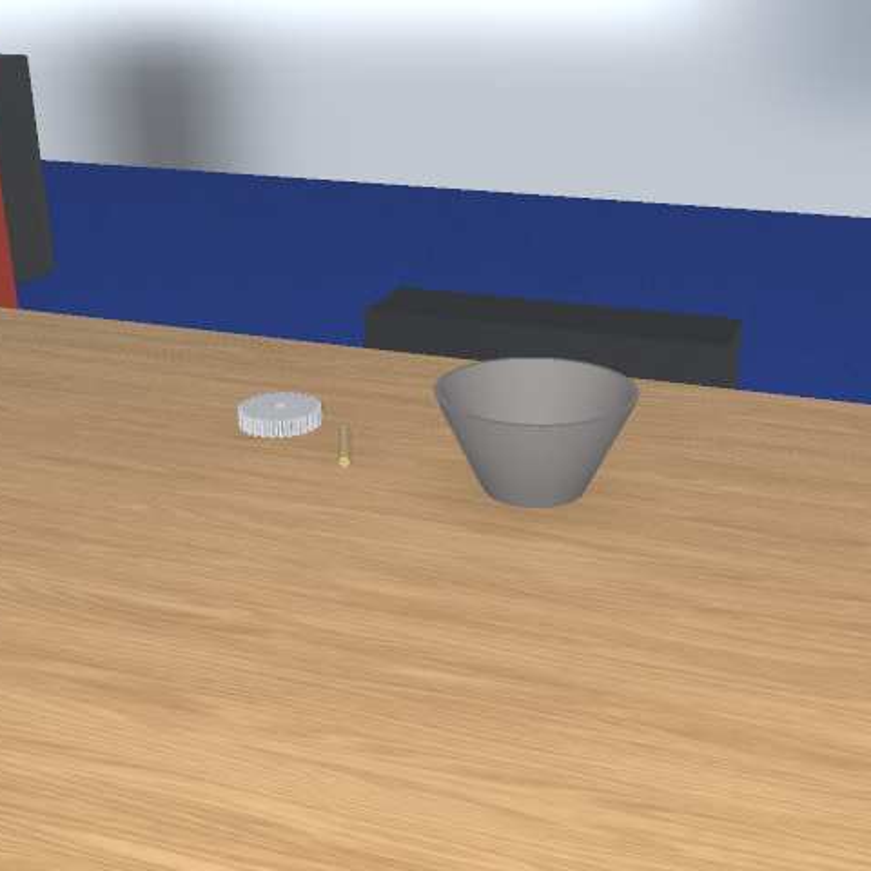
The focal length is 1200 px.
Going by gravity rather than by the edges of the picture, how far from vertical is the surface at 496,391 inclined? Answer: 25°.
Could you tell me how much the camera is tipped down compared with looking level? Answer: 22°.
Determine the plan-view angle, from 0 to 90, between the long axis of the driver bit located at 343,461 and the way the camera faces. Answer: 4°.
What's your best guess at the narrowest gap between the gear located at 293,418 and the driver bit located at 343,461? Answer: 2 cm.
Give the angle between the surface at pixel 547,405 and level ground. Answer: 65°.
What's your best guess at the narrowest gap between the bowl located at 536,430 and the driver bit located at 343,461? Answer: 7 cm.
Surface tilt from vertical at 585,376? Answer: 25°.
